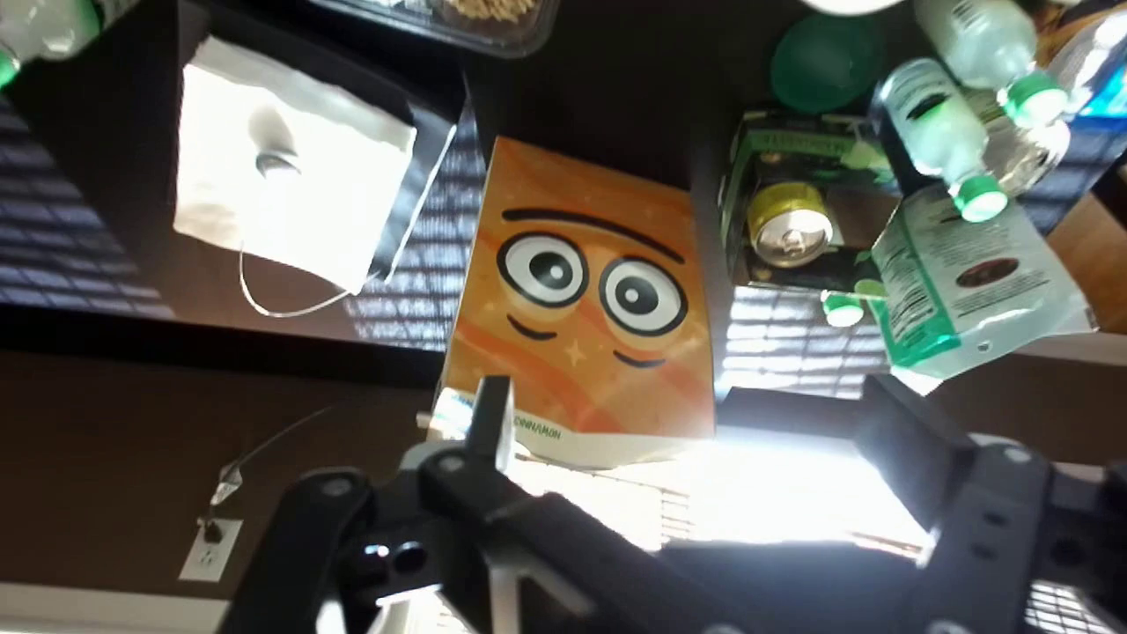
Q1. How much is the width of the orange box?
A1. 18.5 centimeters

